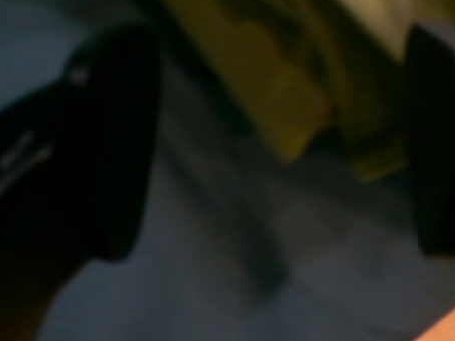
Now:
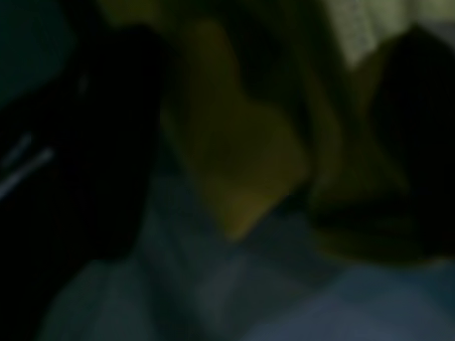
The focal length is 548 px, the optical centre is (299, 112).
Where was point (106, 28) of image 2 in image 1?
[188, 46]
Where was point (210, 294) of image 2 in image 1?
[283, 215]
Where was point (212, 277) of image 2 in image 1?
[283, 203]
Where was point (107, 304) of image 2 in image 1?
[215, 224]
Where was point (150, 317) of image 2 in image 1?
[244, 232]
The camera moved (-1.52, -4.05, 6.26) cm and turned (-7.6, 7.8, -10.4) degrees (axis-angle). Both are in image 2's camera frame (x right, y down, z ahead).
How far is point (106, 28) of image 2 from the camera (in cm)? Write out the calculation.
In image 1: (188, 46)
Lens distortion: small
With the camera's turn undone = (188, 46) rotated by (7.6, -7.8, 10.4) degrees = (125, -61)
Disparity in y = -61 - 28 = -89 px
Pixels from centre = -61 - 112 = -173 px
Depth = (focal length · move down - pixels from centre · move ahead) / disparity = (548 · (-4.05) - (-173) · 6.26) / (-89) = (-2219.4 - (-1082.98)) / (-89) = -1136.42 / (-89) = 12.8 cm
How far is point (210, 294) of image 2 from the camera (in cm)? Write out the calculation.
In image 1: (283, 215)
Lens distortion: small
With the camera's turn undone = (283, 215) rotated by (7.6, -7.8, 10.4) degrees = (197, 131)
Disparity in y = 131 - 294 = -163 px
Pixels from centre = 131 - 112 = 19 px
Depth = (focal length · move down - pixels from centre · move ahead) / disparity = (548 · (-4.05) - 19 · 6.26) / (-163) = (-2219.4 - 118.94) / (-163) = -2338.34 / (-163) = 14.3 cm
